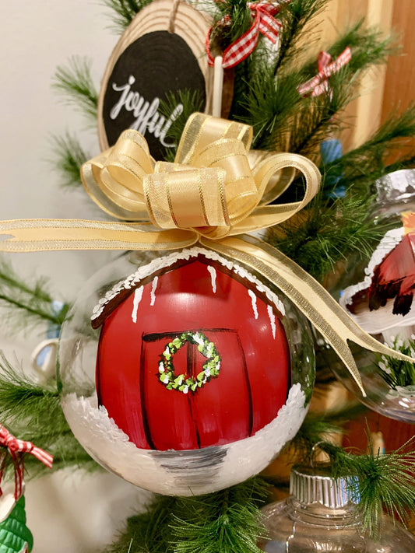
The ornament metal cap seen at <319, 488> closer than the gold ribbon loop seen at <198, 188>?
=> No
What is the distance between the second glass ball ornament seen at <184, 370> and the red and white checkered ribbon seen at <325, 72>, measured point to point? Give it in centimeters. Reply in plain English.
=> The distance separating the second glass ball ornament seen at <184, 370> and the red and white checkered ribbon seen at <325, 72> is roughly 14.9 centimeters.
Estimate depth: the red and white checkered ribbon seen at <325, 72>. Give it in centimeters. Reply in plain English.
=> Measured from the camera, the red and white checkered ribbon seen at <325, 72> is 32.8 centimeters away.
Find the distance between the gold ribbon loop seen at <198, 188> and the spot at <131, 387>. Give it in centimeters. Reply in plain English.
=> From the gold ribbon loop seen at <198, 188> to the spot at <131, 387> it is 6.7 centimeters.
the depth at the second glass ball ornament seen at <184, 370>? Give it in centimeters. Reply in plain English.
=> The camera is separated from the second glass ball ornament seen at <184, 370> by 25.1 centimeters.
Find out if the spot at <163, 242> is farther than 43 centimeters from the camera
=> No
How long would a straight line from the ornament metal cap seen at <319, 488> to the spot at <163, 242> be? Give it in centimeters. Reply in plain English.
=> From the ornament metal cap seen at <319, 488> to the spot at <163, 242> it is 11.1 centimeters.
